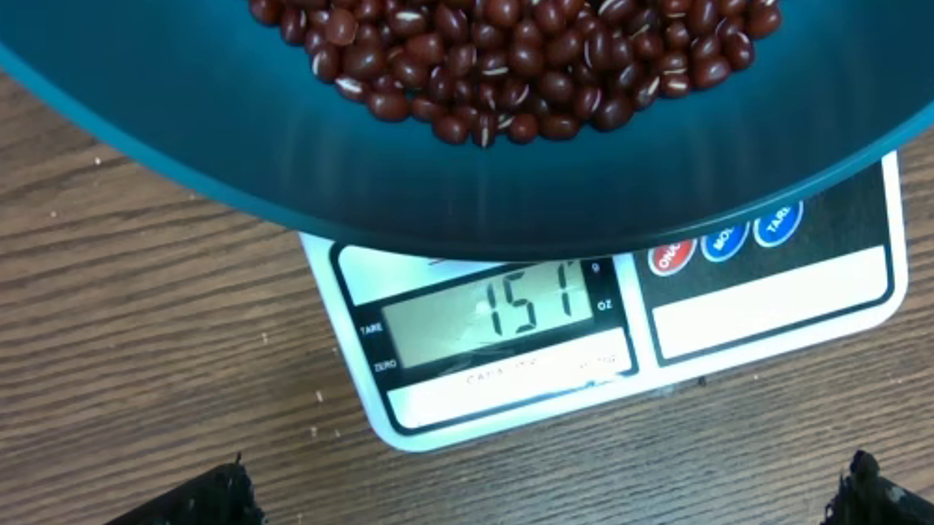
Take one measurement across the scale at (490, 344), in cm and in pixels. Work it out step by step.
Actual size ≈ 15.3 cm
Edge pixels: (340, 346), (904, 267)
Apparent size = √((904 - 340)² + (346 - 267)²) = 570 px
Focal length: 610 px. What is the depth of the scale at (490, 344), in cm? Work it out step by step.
Distance = focal length × actual size / apparent size = 610 × 15.3 / 570 = 16.4 cm
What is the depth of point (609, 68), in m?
0.120
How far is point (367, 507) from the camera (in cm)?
18.2
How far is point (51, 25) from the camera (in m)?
0.074
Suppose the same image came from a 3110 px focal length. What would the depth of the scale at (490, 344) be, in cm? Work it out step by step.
Distance = focal length × actual size / apparent size = 3110 × 15.3 / 570 = 83.5 cm
